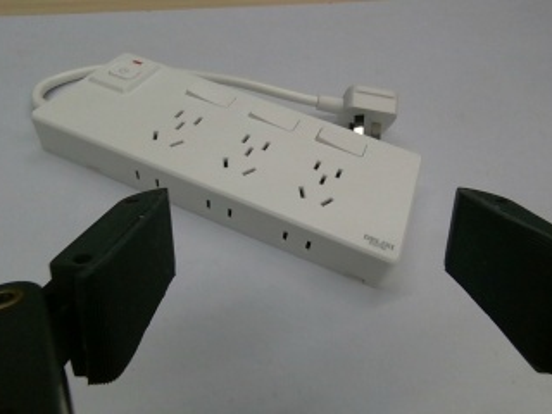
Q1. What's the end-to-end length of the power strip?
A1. close to 21.1 cm

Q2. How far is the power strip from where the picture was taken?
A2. Depth: 19.6 cm.

